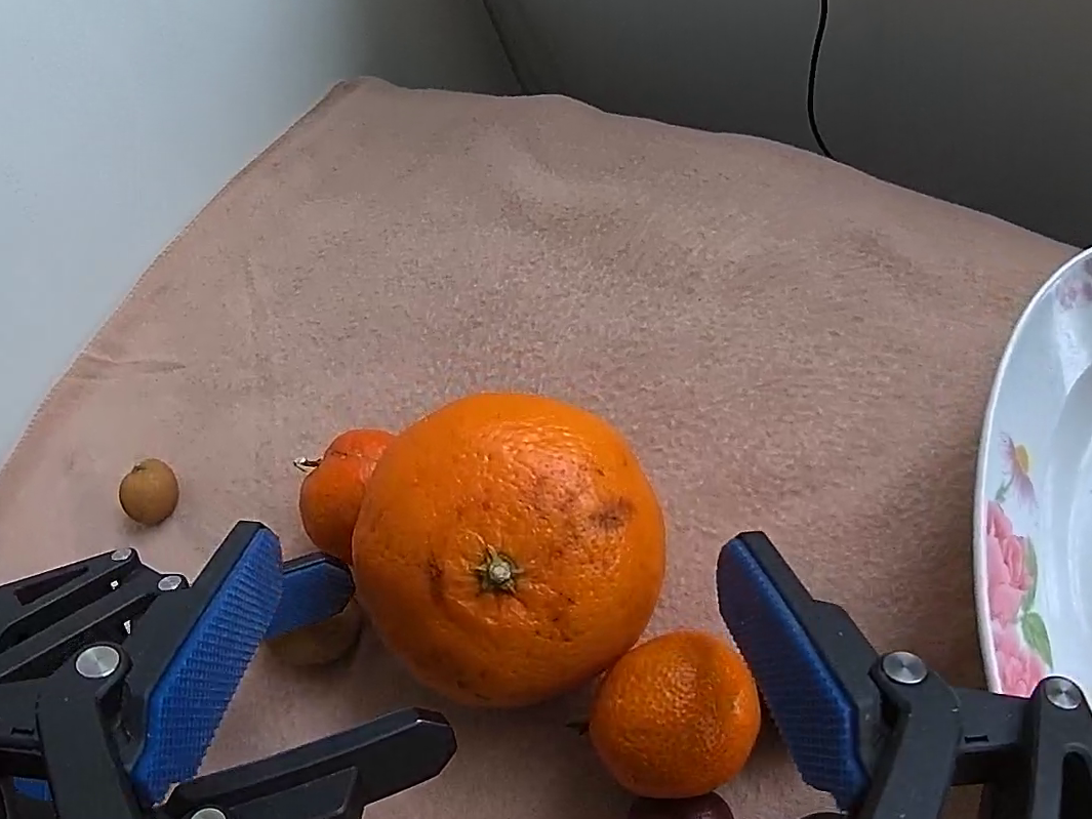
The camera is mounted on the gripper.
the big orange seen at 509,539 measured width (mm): 68
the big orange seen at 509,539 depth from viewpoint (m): 0.119
